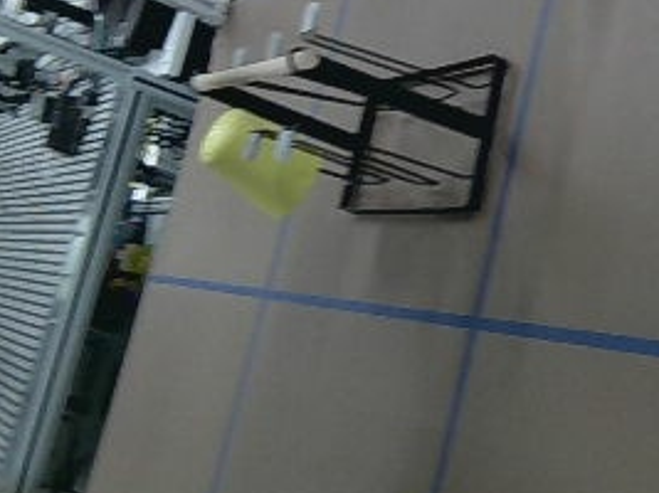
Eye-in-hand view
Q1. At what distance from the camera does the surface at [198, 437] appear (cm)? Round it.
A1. Around 127 cm.

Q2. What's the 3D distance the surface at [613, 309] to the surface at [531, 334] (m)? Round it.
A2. Around 0.08 m.

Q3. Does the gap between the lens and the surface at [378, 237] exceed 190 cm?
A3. No.

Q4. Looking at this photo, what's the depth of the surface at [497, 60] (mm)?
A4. Around 933 mm.

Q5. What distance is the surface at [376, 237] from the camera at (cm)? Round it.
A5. Around 104 cm.

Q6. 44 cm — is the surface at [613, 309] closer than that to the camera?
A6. No.

